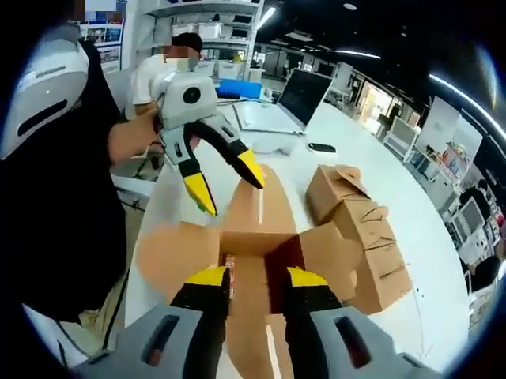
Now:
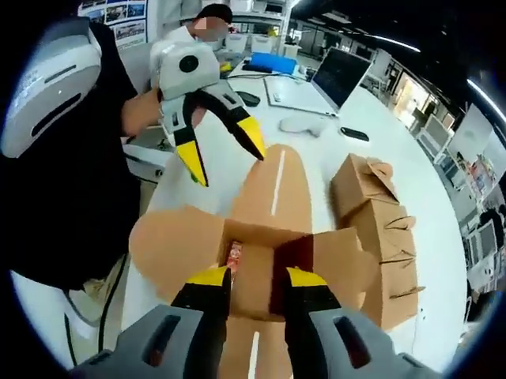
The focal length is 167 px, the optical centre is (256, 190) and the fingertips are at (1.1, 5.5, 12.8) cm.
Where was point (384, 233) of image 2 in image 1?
[361, 225]
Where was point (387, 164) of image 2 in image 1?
[354, 168]
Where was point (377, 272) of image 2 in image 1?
[363, 258]
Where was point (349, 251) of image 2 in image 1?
[333, 241]
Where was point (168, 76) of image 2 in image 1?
[170, 106]
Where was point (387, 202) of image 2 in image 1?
[360, 200]
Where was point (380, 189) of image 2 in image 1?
[351, 190]
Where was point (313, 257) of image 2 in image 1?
[302, 252]
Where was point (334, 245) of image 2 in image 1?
[318, 238]
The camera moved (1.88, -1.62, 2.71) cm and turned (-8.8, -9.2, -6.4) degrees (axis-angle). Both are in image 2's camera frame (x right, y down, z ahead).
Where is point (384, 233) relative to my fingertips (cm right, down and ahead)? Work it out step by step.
Same point in image 1: (361, 225)
Lens distortion: too large to triangulate
Depth ≈ 17.7 cm
Right of the camera ≈ 17.9 cm
Down from the camera ≈ 6.0 cm
Offset = (right, down, depth) - fingertips = (17.9, 6.0, 17.7) - (1.1, 5.5, 12.8) = (16.8, 0.5, 4.9) cm
Would closing now pinch that exact spot? no
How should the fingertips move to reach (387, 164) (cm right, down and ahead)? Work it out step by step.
Same point in image 1: (354, 168)
Lens distortion: too large to triangulate
Depth ≈ 21.4 cm
Right of the camera ≈ 21.9 cm
Down from the camera ≈ -4.4 cm
Offset = (right, down, depth) - fingertips = (21.9, -4.4, 21.4) - (1.1, 5.5, 12.8) = (20.8, -9.9, 8.6) cm
Would closing now pinch that exact spot? no
